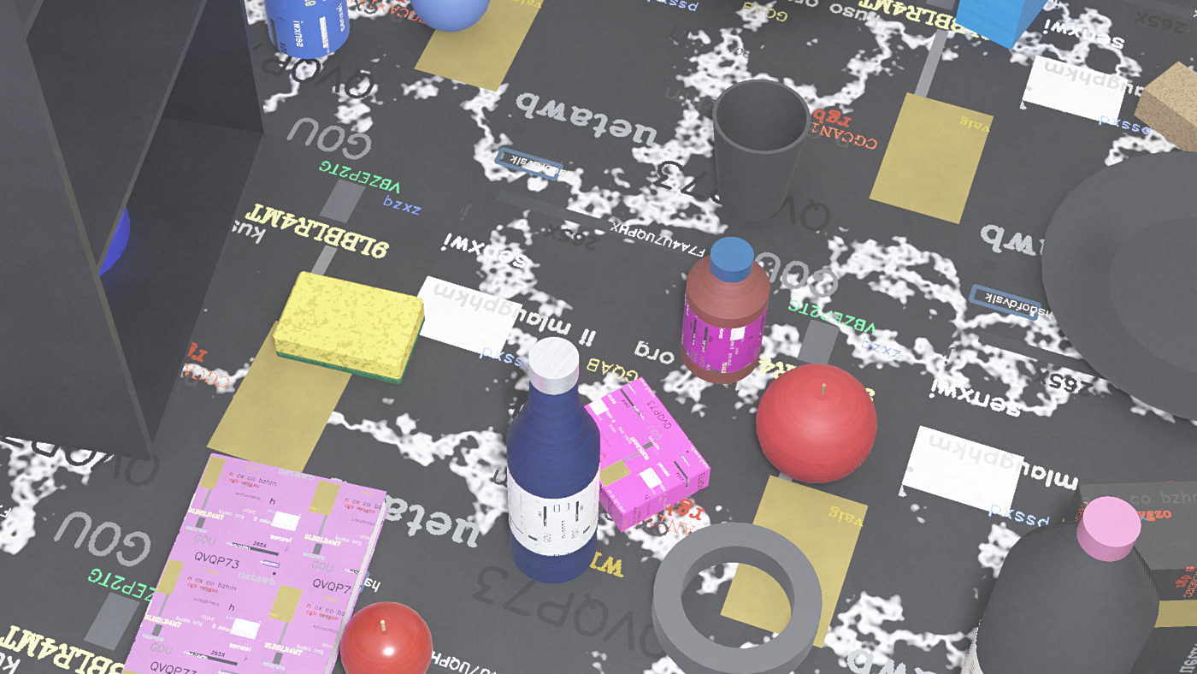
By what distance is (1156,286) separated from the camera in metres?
1.52

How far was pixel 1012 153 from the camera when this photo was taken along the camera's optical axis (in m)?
1.60

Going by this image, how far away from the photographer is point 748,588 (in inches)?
54.08

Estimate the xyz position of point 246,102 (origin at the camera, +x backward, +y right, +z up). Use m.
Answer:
(-1.556, -0.272, 0.181)

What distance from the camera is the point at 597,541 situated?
4.567 feet

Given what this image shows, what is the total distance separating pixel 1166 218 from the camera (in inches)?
61.31

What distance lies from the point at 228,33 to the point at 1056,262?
2.104 feet

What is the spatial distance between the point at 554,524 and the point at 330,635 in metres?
0.17

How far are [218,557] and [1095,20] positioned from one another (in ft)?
2.79

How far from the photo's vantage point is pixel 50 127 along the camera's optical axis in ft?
3.71

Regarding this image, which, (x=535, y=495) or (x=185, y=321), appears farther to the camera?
(x=185, y=321)

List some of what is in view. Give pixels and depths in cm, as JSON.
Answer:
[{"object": "bottle", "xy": [724, 313], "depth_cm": 139.9}]

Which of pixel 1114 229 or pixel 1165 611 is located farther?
pixel 1114 229

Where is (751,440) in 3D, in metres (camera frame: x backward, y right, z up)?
(-1.441, 0.109, -0.074)

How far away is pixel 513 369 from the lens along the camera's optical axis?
1471 millimetres

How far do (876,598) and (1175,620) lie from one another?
0.676 ft

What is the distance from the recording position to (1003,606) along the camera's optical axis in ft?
3.65

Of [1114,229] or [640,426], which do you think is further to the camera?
[1114,229]
